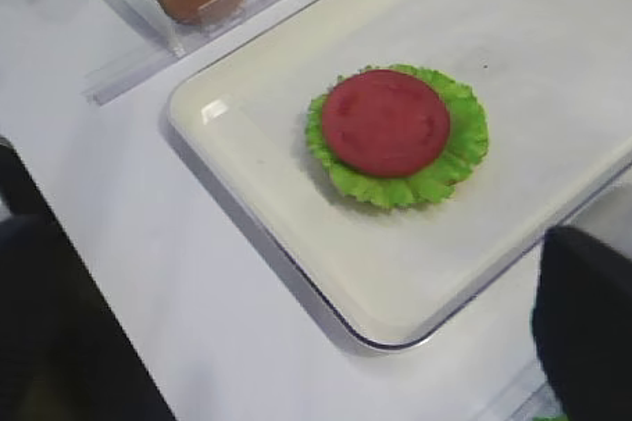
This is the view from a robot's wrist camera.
Identify whether the tomato slice near (x=385, y=118) is left or right of the gripper in the image.
The answer is right.
How far forward must the end effector still travel before its fingertips draw level with the tomato slice near (x=385, y=118), in cm?
The tomato slice near (x=385, y=118) is 29.6 cm ahead.
